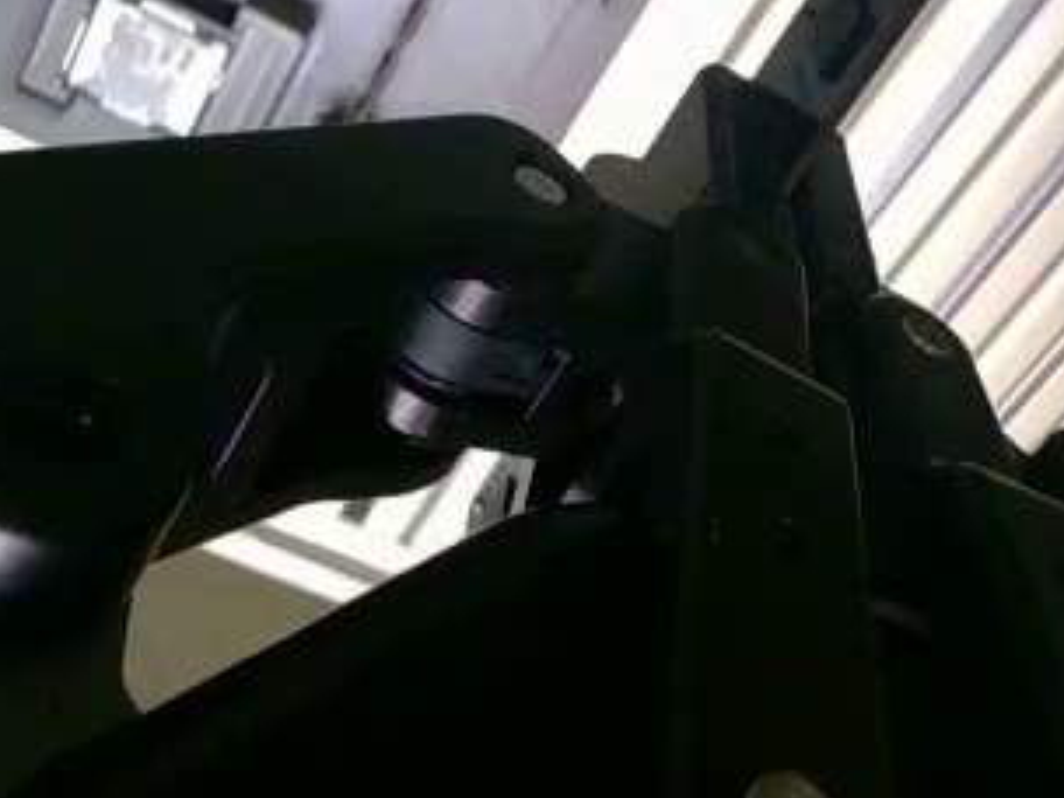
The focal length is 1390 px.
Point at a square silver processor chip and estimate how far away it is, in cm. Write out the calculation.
Pixel: (152, 61)
Edges: (83, 26), (212, 96)
Size in the image = √((212 − 83)² + (96 − 26)²) = 147 px
True size ≈ 3.6 cm
Depth = focal length × true size ÷ size in the image = 1390 × 3.6 ÷ 147 = 34.0 cm
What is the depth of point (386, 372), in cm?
10.3
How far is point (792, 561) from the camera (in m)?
0.08
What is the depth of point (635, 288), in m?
0.11
